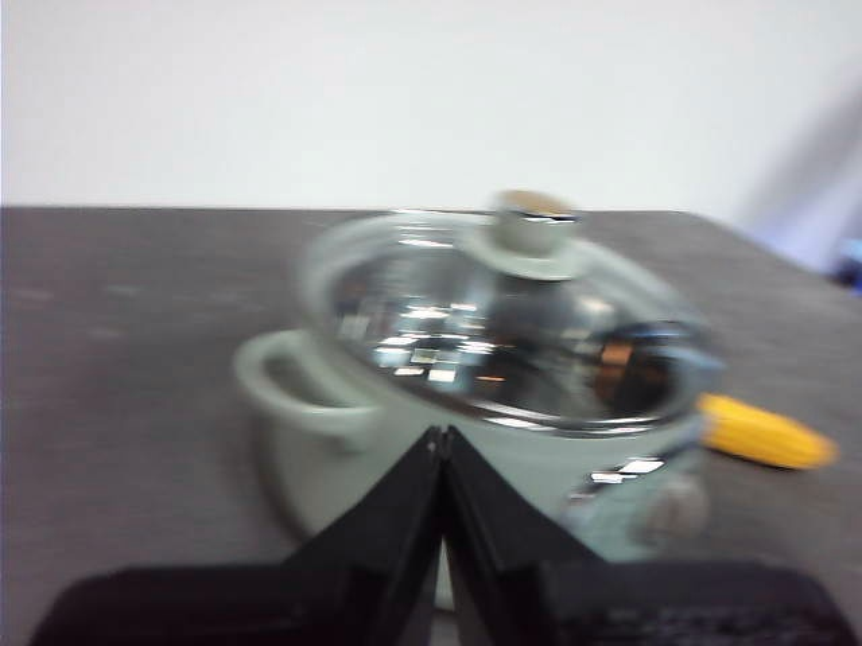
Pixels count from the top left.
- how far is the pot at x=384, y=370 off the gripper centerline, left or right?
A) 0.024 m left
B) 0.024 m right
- A) 0.024 m left
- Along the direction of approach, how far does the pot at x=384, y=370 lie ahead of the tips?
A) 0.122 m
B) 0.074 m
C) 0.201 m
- A) 0.122 m
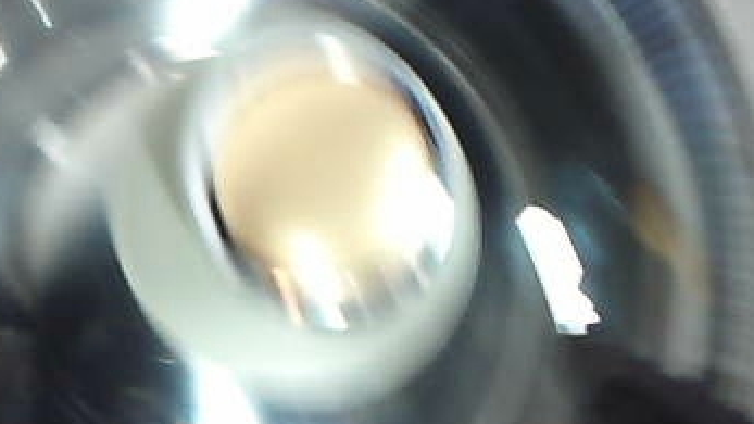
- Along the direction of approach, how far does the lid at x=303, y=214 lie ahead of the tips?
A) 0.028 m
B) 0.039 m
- B) 0.039 m
